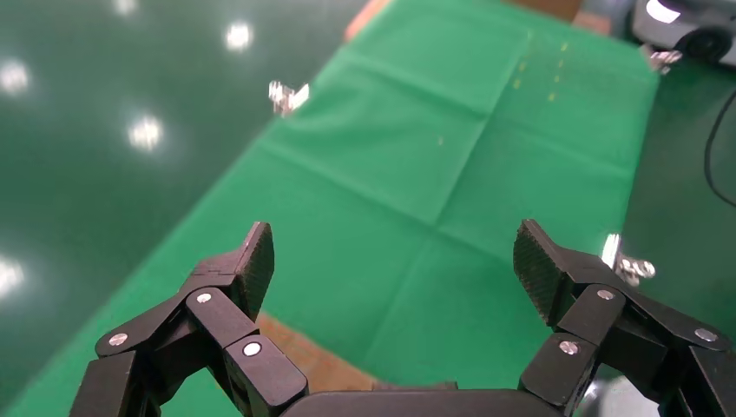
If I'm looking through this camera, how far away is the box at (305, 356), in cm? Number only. 47.8
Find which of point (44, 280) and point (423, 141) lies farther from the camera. point (423, 141)
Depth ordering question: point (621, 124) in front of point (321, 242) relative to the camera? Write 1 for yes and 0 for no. 0
